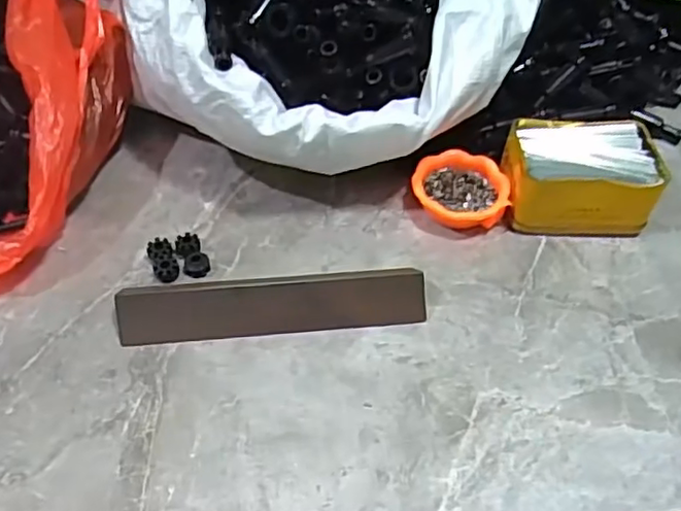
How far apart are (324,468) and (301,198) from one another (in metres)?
0.239

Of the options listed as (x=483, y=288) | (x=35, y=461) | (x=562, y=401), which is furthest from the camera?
(x=483, y=288)

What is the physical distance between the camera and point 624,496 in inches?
15.68

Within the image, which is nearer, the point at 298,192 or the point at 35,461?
the point at 35,461

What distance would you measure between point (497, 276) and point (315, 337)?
0.503 feet

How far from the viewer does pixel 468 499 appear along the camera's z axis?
390 millimetres

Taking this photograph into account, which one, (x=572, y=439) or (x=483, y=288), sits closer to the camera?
(x=572, y=439)

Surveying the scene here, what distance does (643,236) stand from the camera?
54.8cm

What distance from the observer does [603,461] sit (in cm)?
41.3

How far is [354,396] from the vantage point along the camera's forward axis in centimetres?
43.0

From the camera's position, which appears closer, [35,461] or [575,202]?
[35,461]

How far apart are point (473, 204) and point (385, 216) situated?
0.075 meters

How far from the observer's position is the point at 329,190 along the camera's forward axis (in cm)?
56.1

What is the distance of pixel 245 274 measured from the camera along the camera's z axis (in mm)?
493

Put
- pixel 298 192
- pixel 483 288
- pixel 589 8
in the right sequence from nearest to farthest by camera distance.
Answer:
pixel 483 288 → pixel 298 192 → pixel 589 8

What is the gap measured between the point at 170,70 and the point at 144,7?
0.193 ft

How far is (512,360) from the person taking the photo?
458mm

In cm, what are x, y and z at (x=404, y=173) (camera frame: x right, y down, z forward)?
(5.5, -7.1, 56.2)

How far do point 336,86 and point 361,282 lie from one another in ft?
0.591

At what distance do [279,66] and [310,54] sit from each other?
0.030 meters

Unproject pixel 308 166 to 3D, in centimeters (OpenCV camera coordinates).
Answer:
(-2.5, -6.8, 49.2)

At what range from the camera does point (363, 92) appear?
54.9 cm

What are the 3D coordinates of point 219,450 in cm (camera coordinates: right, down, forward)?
(-7.6, 12.2, 40.0)
